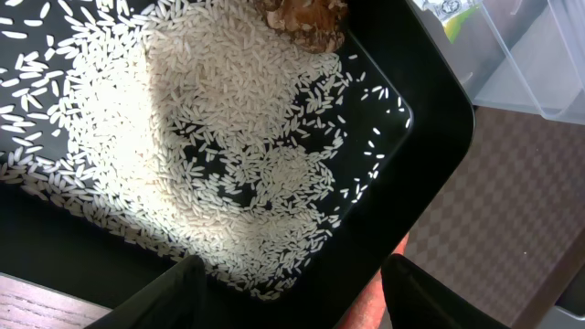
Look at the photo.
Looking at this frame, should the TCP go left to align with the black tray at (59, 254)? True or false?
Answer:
true
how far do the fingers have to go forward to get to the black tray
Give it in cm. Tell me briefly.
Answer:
The black tray: 2.2 centimeters.
